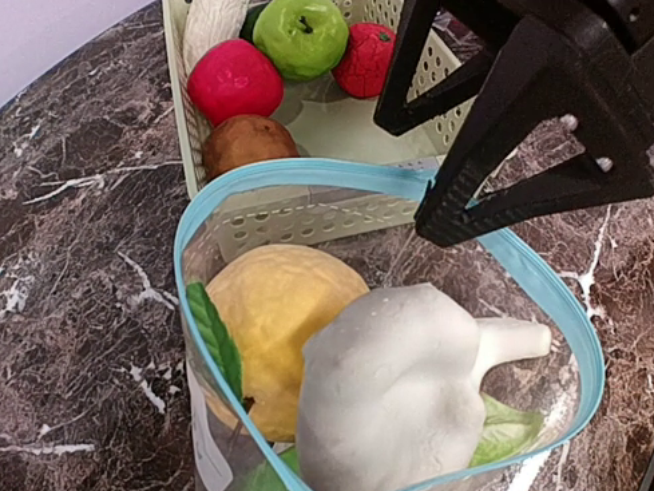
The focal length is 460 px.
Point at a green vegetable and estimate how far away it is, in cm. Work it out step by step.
Position in the image: (220, 343)
Opposite edges: (188, 285), (242, 385)
Size in pixels = √((242 - 188)² + (385 - 285)²) = 114 px
Actual size ≈ 3.6 cm
Distance = focal length × actual size / size in pixels = 460 × 3.6 / 114 = 14.5 cm
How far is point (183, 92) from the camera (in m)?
0.299
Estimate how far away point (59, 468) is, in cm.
25.6
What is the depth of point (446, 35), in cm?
37.3
